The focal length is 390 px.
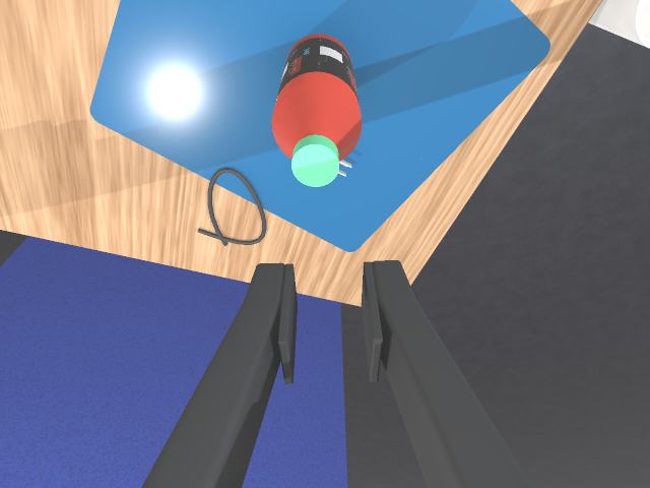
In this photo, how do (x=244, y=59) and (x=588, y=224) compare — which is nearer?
(x=244, y=59)

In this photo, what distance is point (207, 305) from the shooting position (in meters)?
0.859

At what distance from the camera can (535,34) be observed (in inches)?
14.42

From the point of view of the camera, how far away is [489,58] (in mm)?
380

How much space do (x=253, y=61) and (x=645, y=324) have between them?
235.1 cm

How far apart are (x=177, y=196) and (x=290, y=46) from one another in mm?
232

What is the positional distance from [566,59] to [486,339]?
53.72 inches

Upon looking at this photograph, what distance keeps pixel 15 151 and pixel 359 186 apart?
0.403 m

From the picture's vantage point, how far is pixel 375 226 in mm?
517

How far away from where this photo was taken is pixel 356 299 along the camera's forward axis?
0.613 meters

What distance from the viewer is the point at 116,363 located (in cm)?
70.5

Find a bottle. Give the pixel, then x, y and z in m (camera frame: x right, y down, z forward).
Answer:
(317, 109), at (-0.005, -0.089, 0.256)

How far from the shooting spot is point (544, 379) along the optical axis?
7.432 feet

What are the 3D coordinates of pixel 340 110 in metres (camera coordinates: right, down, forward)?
(0.011, -0.091, 0.262)

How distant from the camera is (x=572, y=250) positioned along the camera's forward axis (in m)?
1.606

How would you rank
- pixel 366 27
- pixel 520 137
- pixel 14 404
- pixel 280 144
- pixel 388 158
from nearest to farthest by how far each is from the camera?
pixel 280 144 → pixel 366 27 → pixel 388 158 → pixel 14 404 → pixel 520 137

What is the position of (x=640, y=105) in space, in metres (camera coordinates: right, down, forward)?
(0.988, -0.435, 1.209)

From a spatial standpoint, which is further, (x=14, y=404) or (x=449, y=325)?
(x=449, y=325)
